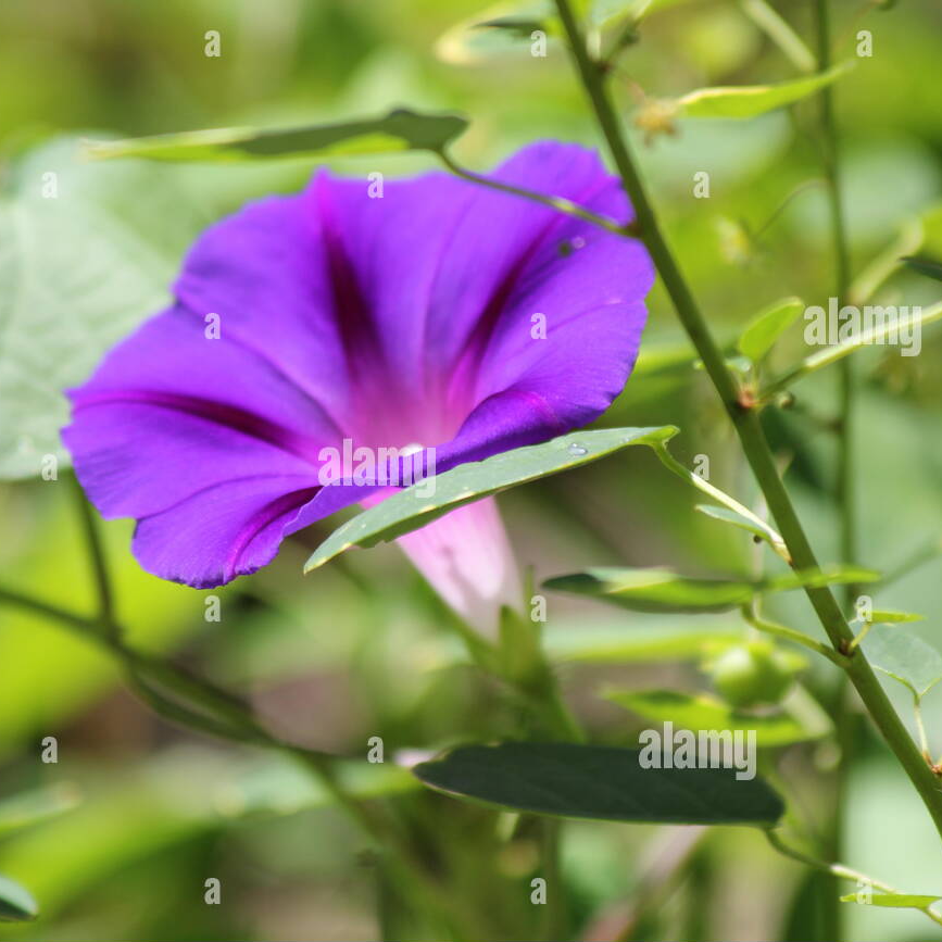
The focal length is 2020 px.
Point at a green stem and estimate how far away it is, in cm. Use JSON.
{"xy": [255, 731], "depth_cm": 21.2}
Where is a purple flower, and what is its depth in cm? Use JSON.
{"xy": [361, 362], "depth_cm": 21.3}
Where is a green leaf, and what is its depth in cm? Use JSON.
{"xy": [293, 140], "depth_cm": 17.1}
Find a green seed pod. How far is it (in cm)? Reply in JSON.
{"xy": [753, 673], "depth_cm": 19.4}
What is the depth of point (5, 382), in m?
0.215
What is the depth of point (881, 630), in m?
0.170
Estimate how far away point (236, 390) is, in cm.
20.8
